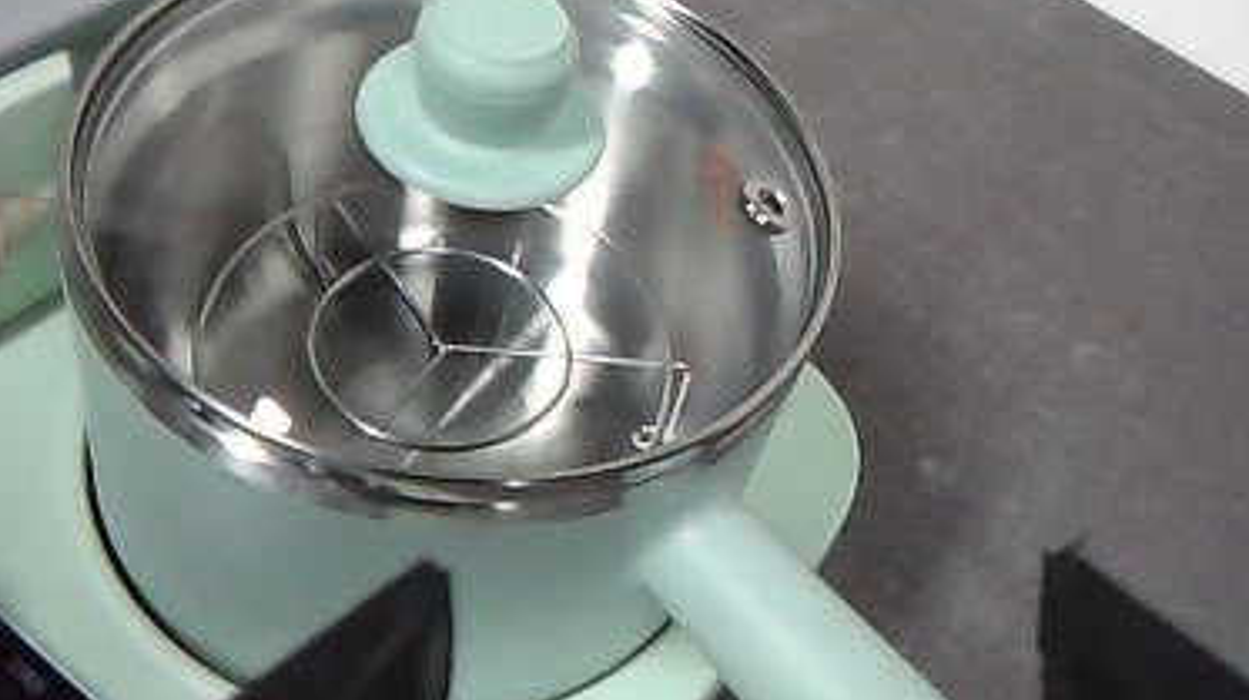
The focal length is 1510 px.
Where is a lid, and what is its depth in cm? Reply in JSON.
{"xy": [416, 286], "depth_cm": 37.2}
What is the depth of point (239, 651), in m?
0.315
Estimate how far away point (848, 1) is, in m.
0.645
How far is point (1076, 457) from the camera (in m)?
0.500
